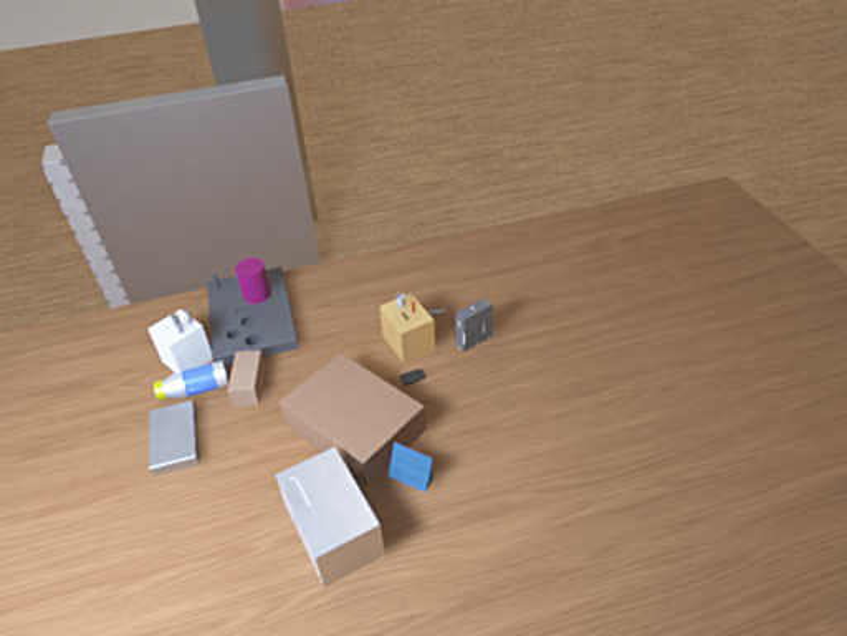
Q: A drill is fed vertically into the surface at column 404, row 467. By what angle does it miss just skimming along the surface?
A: about 25 deg
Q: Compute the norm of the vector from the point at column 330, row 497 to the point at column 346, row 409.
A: about 15.4 cm
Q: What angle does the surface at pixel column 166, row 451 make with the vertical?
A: about 90 deg
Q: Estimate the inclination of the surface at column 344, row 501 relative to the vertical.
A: about 90 deg
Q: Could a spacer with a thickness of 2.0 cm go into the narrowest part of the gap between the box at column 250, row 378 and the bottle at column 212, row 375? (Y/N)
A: N
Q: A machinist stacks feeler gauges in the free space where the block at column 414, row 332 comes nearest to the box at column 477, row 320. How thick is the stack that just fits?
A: about 3.6 cm
